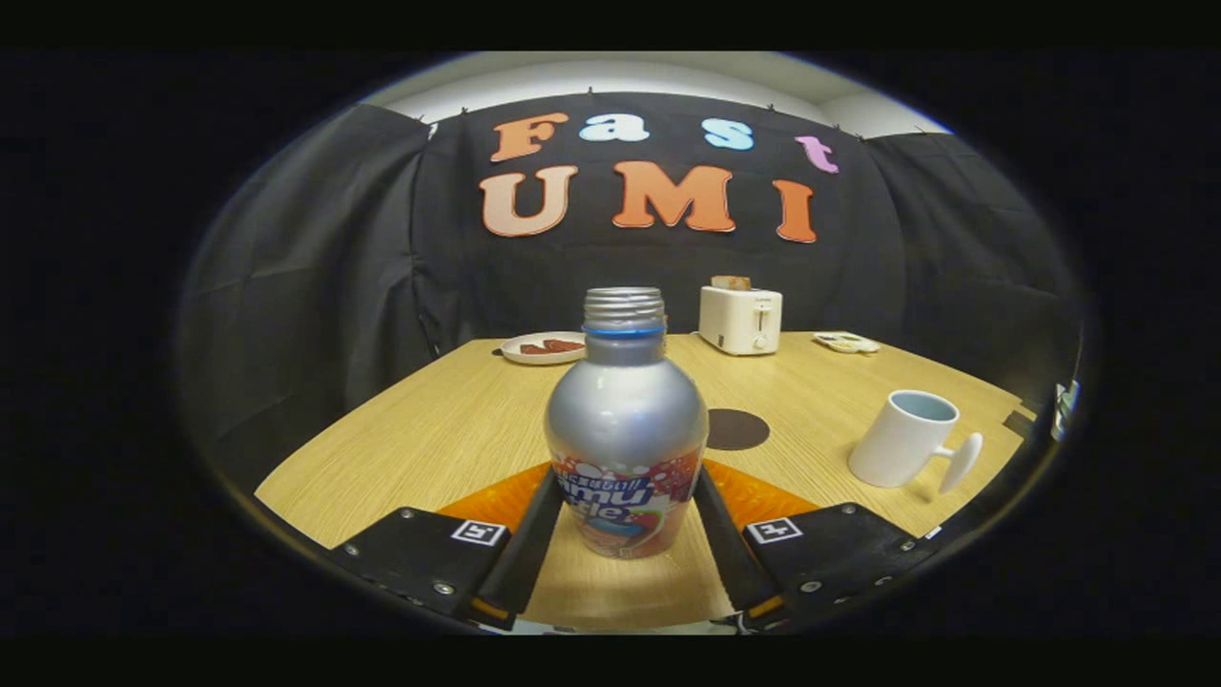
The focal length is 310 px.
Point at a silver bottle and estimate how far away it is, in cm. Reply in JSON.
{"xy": [626, 419], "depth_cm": 9.8}
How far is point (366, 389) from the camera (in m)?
0.654
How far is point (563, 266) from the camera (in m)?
0.754
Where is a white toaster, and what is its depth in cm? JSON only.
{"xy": [739, 319], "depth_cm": 53.6}
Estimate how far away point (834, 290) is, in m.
0.723
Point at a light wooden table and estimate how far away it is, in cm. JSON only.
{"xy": [458, 419], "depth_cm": 33.1}
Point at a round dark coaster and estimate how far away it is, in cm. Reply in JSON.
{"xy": [739, 428], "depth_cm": 30.2}
